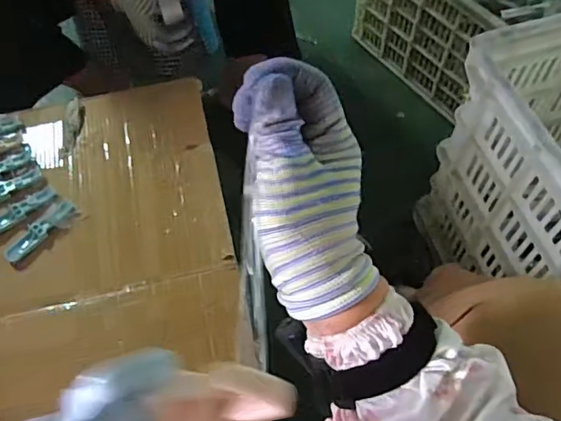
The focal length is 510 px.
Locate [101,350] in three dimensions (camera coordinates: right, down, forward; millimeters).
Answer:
(-201, 157, 564)

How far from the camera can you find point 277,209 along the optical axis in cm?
27.7

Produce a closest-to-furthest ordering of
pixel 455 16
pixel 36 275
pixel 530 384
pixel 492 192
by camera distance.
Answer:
pixel 530 384, pixel 36 275, pixel 492 192, pixel 455 16

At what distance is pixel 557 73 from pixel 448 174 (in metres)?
0.201

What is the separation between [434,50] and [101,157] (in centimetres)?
69.5

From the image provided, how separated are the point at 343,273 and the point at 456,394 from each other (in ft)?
0.299

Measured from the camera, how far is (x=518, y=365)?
47.4 centimetres

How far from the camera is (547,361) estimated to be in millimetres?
452

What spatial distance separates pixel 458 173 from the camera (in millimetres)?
764

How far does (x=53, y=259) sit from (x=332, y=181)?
1.483 feet

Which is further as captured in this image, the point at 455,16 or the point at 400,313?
the point at 455,16

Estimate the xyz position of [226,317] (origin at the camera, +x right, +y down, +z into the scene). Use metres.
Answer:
(-0.060, 0.118, 0.558)

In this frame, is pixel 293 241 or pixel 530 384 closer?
pixel 293 241

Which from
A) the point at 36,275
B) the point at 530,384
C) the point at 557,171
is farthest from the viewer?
the point at 36,275

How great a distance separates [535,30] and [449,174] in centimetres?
23.5

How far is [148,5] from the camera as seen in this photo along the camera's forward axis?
760mm

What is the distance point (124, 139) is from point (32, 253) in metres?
0.196

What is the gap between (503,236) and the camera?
0.695 meters

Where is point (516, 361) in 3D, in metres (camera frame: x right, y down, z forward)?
(0.218, 0.140, 0.475)

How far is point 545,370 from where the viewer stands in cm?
45.5

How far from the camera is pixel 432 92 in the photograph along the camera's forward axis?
3.568ft

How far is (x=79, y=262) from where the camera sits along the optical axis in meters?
0.613
